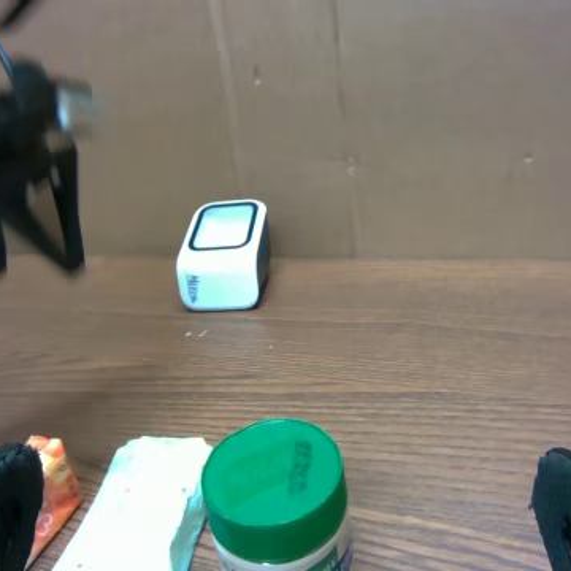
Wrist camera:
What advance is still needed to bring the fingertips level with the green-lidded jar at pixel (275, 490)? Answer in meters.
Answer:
About 0.094 meters, forward only.
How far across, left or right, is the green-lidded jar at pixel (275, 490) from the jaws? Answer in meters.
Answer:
From here, 0.007 meters to the left.
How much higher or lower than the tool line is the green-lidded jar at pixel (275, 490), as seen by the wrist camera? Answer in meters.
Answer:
That's 0.103 meters down, gripper frame.
